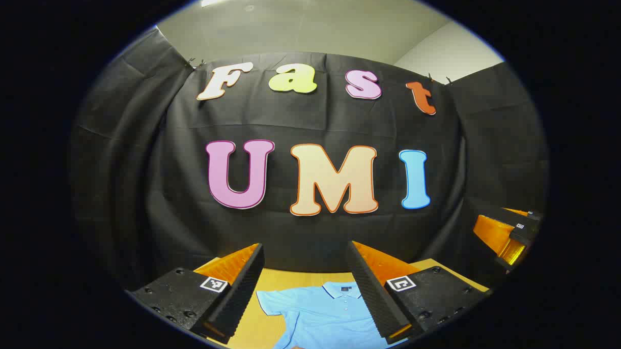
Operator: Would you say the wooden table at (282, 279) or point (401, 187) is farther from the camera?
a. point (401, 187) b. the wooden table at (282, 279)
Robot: a. point (401, 187)
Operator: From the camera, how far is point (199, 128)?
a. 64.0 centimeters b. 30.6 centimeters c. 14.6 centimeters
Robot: a. 64.0 centimeters
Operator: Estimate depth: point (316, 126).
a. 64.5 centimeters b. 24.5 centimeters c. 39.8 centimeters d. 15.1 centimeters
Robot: a. 64.5 centimeters
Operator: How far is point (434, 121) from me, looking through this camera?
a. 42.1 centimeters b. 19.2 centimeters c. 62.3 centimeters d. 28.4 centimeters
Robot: c. 62.3 centimeters
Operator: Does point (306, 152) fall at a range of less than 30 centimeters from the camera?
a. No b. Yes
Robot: a. No
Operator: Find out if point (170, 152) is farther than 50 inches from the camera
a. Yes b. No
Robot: b. No
